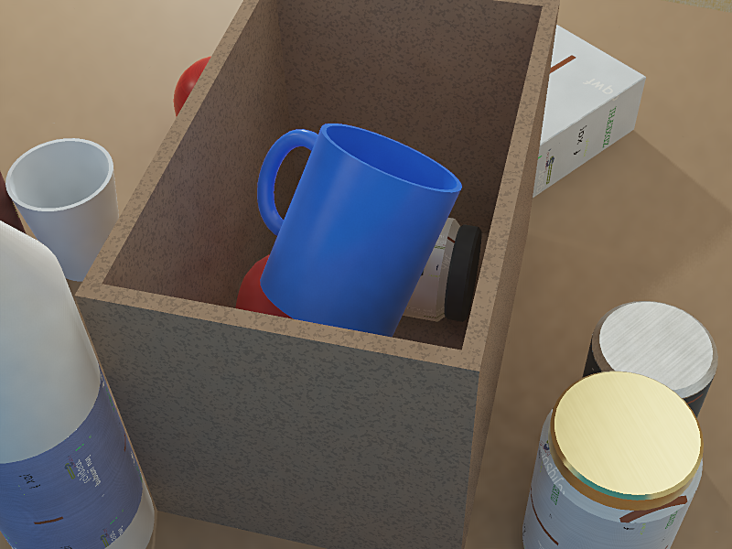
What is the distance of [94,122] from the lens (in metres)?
0.913

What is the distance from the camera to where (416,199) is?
517mm

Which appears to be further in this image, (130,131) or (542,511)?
(130,131)

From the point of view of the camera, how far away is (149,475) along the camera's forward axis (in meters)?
0.617

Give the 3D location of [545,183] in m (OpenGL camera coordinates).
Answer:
(0.150, 0.076, -0.833)

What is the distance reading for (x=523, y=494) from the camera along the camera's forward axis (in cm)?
65.4

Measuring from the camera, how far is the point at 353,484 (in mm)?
561

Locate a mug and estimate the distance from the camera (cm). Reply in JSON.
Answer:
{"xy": [352, 227], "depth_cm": 52.1}

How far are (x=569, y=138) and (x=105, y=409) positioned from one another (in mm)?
451

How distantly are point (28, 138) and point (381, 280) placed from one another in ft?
1.634

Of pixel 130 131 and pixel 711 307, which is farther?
pixel 130 131

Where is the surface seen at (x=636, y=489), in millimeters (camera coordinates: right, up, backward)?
(137, -109, -507)

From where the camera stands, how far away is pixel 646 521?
51.7 centimetres

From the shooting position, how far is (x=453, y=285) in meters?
0.694

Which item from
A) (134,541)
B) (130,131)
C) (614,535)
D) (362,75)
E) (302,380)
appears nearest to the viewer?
(302,380)

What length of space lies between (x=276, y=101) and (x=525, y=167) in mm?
232

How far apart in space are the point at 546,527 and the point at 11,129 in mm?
612

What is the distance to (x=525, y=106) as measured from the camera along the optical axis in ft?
1.877
